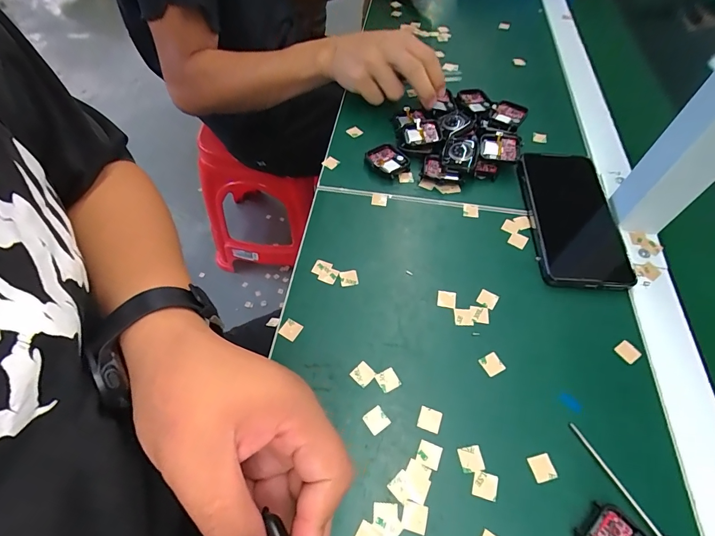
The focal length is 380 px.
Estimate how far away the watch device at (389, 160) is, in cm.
42.3
